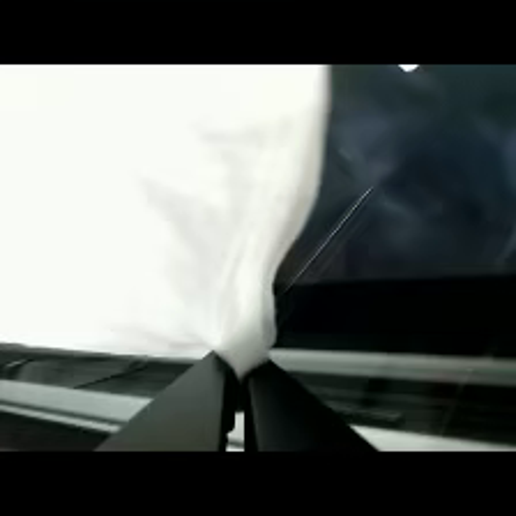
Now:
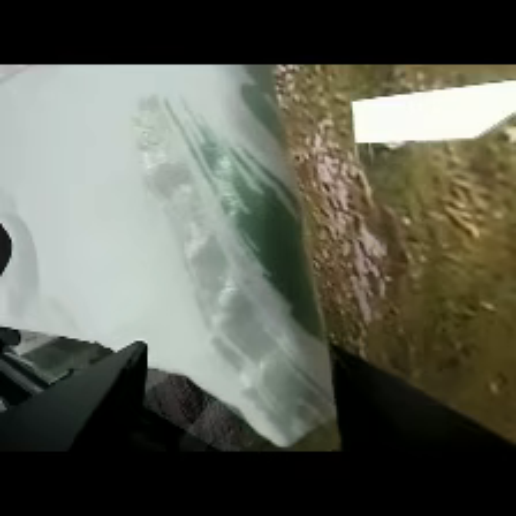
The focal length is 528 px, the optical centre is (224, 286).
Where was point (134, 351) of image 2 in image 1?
on the gripper
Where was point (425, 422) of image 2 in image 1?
on the gripper
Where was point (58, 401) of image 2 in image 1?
on the gripper
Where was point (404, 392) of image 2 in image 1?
on the gripper
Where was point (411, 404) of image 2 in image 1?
on the gripper
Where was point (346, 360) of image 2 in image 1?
on the gripper
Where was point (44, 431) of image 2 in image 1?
on the gripper
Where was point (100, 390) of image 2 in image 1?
on the gripper
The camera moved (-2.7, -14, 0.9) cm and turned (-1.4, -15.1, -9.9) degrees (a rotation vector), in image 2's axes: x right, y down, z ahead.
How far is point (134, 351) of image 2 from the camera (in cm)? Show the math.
Match in image 1: it moves with the camera, so can't triangulate
Depth ≈ 18.7 cm
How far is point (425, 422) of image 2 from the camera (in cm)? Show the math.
Match in image 1: it moves with the camera, so can't triangulate
Depth ≈ 13.4 cm
